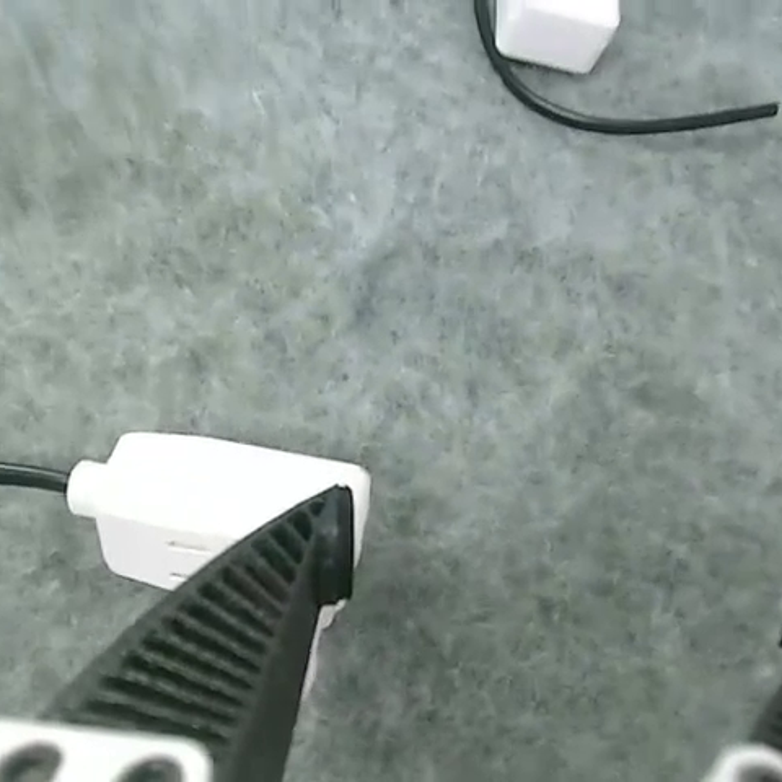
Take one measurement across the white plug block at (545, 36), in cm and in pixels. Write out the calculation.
Physical size ≈ 3.1 cm
Edges: (496, 36), (611, 36)
Size in the image = 611 - 496 = 115 px
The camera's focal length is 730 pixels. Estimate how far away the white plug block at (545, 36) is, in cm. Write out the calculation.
Distance = focal length × physical size / size in the image = 730 × 3.1 / 115 = 19.7 cm
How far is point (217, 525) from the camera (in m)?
0.137
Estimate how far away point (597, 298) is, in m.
0.198
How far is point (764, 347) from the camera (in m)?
0.204
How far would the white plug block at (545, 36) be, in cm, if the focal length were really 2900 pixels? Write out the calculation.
Distance = focal length × physical size / size in the image = 2900 × 3.1 / 115 = 78.2 cm
